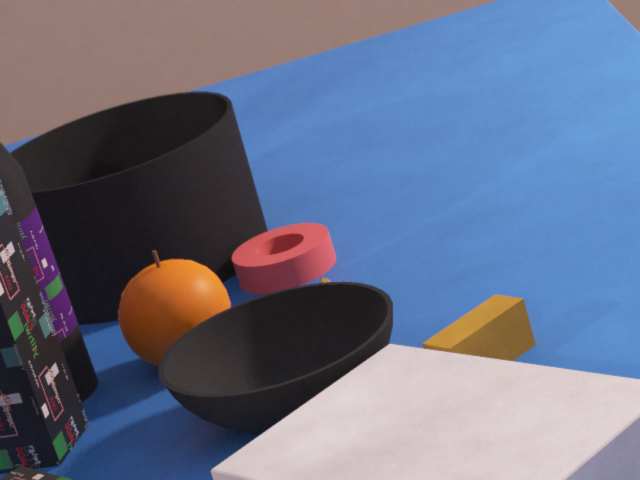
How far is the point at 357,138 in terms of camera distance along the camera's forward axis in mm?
1416

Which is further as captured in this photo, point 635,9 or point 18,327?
point 635,9

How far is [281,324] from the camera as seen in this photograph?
3.430ft

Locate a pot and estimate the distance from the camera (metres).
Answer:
(144, 200), 1.170 metres

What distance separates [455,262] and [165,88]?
270.2 cm

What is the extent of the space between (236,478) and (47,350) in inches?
7.95

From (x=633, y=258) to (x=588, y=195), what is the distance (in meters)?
0.118

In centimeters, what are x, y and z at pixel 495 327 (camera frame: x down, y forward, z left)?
(4.5, 96.6, -9.1)

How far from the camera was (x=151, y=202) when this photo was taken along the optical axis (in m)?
1.171

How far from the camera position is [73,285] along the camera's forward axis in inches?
47.11

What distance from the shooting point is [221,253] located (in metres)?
1.205

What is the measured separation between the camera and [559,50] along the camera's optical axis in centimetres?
148.1

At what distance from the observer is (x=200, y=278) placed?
42.34 inches

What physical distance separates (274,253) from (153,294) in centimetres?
15.6

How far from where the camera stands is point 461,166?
1288 mm

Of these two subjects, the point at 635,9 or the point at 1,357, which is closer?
the point at 1,357

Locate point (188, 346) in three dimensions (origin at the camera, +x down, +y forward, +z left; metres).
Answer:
(0.058, 1.023, 0.072)

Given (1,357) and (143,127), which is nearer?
(1,357)
